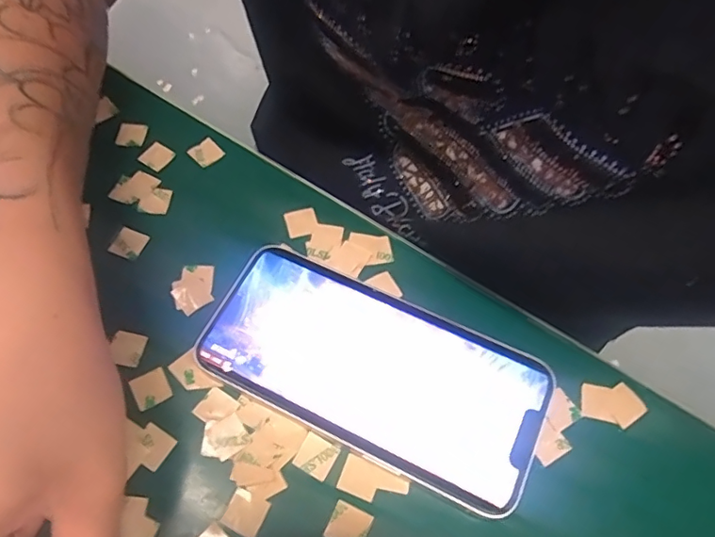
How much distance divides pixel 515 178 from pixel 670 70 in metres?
0.081

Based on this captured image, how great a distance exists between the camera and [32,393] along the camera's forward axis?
0.449 ft

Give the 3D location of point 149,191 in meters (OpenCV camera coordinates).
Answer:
(-0.110, -0.040, 0.272)

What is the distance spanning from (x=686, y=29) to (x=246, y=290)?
177 millimetres

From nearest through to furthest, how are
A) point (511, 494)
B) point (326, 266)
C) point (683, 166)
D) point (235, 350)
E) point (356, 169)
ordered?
point (683, 166) < point (511, 494) < point (235, 350) < point (326, 266) < point (356, 169)

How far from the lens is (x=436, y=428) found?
0.218 m

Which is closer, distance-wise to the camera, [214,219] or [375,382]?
[375,382]

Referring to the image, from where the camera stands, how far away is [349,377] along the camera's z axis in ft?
0.742

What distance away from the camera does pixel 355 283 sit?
0.248m

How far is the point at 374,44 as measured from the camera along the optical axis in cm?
22.4

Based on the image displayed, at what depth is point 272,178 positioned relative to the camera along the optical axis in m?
0.283

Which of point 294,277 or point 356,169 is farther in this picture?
point 356,169

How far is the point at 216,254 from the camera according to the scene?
10.13 inches

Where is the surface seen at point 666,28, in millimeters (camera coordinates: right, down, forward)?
(80, -62, 153)

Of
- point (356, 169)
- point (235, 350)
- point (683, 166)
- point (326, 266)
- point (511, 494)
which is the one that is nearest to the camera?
point (683, 166)

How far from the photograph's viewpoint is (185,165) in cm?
28.4

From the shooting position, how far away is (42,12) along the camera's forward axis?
0.229 m

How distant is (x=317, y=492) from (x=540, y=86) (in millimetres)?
172

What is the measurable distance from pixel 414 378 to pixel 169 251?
13.3 centimetres

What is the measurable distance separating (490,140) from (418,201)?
0.164ft

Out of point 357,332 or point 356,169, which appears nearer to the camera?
point 357,332

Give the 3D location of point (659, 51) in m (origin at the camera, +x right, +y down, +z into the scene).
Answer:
(0.080, -0.058, 0.157)

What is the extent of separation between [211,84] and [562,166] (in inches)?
51.79
